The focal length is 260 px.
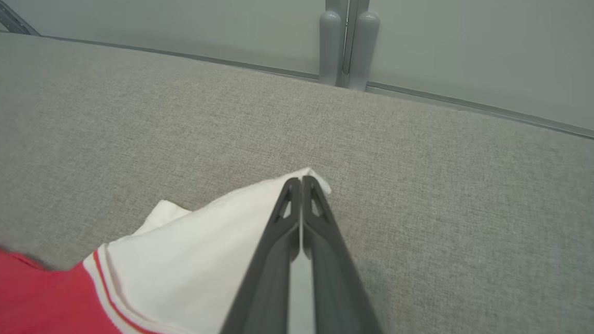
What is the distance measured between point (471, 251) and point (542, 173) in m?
0.09

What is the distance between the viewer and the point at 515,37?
0.40 m

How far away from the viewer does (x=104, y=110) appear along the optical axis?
0.744 ft

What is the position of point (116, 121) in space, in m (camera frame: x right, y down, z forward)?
(-0.160, -0.040, 0.219)

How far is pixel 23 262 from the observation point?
161mm

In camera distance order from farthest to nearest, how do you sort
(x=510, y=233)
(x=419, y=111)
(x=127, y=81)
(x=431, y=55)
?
(x=431, y=55) → (x=127, y=81) → (x=419, y=111) → (x=510, y=233)

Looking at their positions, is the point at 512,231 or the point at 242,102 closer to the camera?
the point at 512,231

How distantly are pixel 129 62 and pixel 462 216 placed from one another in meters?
0.34

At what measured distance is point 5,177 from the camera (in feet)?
0.65

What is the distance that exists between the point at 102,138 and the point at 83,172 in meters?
0.03

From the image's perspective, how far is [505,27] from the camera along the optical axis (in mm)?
391

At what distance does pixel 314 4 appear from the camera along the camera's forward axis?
445 mm

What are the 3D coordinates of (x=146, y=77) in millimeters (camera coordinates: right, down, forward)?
(-150, -89, 247)

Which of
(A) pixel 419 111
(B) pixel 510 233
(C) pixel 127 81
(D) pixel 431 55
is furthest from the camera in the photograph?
(D) pixel 431 55

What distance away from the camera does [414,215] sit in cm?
17.4

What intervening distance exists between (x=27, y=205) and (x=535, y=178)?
1.268 feet

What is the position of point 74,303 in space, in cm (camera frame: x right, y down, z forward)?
(-13.4, 8.3, 14.5)

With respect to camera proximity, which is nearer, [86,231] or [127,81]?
[86,231]

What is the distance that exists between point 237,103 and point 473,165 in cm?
19.6

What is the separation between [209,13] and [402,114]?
19.29 inches

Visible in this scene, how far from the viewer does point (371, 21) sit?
448 millimetres

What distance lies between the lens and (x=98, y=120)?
0.724 feet

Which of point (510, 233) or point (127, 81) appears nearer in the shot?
point (510, 233)
